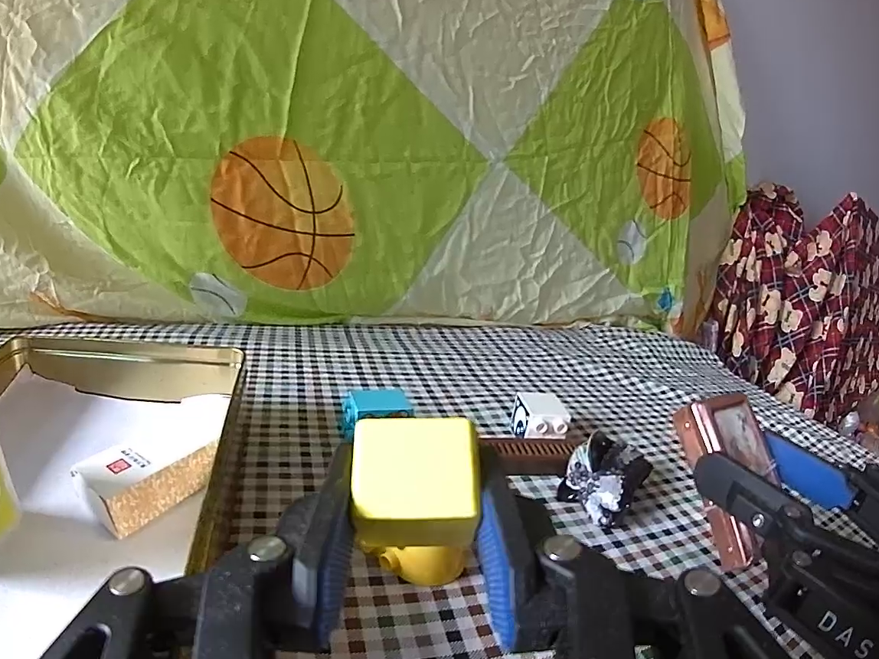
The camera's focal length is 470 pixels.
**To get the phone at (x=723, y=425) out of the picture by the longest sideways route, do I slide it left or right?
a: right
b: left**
b

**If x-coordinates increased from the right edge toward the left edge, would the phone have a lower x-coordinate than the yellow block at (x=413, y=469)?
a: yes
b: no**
a

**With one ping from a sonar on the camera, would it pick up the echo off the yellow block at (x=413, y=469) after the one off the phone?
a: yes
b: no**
b

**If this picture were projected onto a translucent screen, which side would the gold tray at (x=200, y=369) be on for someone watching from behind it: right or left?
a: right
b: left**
a

